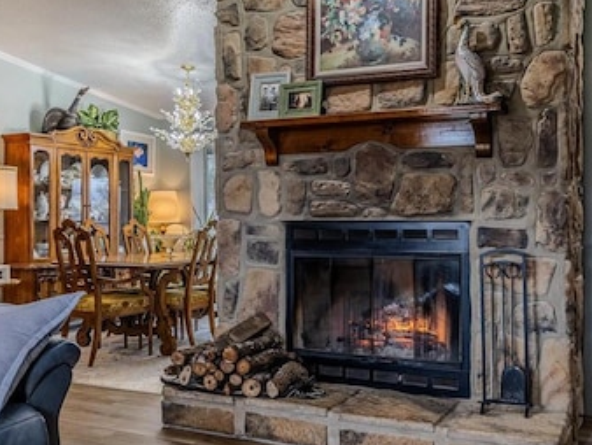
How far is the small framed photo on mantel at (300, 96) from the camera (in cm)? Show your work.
Edge pixels: (278, 98), (323, 98)
Physical size ≈ 22.8 cm
Size in pixels = 323 − 278 = 45 px
Focal length ≈ 650 px
Distance from the camera = focal length × physical size ÷ size in pixels = 650 × 22.8 ÷ 45 = 329.3 cm
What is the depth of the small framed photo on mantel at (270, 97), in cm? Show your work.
Edge pixels: (269, 71), (269, 118)
Physical size ≈ 24.7 cm
Size in pixels = 118 − 71 = 47 px
Distance from the camera = focal length × physical size ÷ size in pixels = 650 × 24.7 ÷ 47 = 341.6 cm
